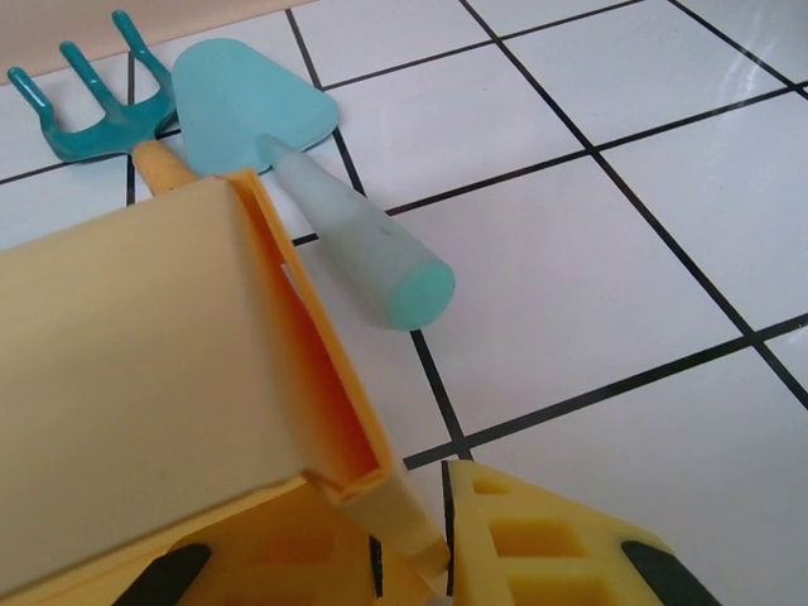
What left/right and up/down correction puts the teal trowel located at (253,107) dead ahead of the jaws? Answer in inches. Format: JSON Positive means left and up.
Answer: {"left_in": 3.0, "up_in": 2.1}
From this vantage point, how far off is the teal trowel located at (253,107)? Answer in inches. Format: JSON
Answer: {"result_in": 9.4}
